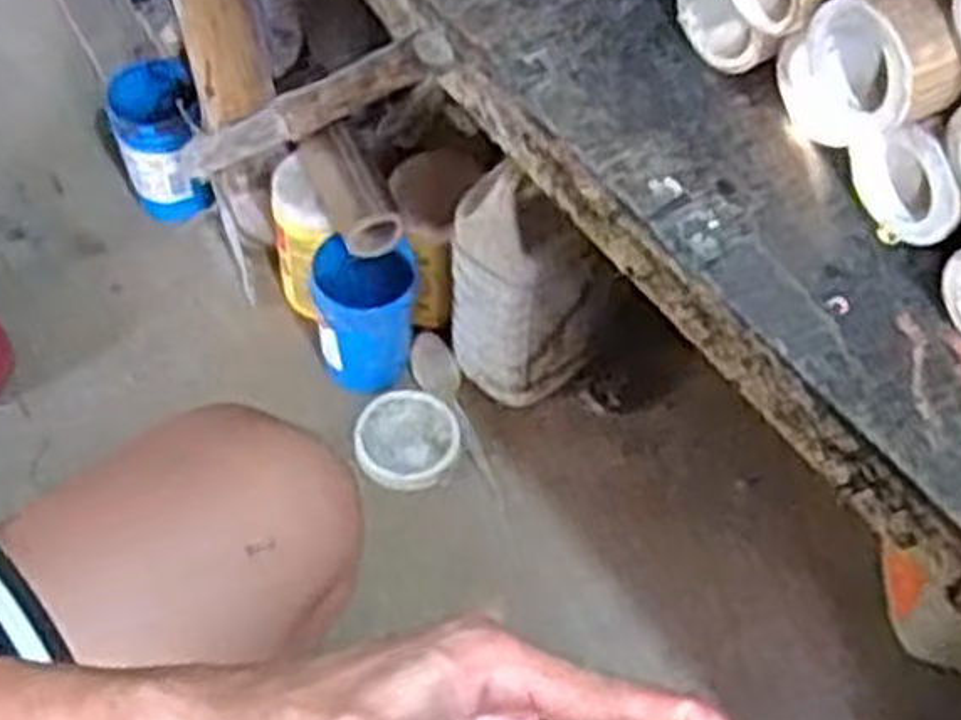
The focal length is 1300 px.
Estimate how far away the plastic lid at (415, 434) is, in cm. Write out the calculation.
Edge pixels: (352, 440), (463, 440)
True size ≈ 9.6 cm
Apparent size = 463 - 352 = 111 px
Depth = focal length · true size / apparent size = 1300 · 9.6 / 111 = 112.4 cm
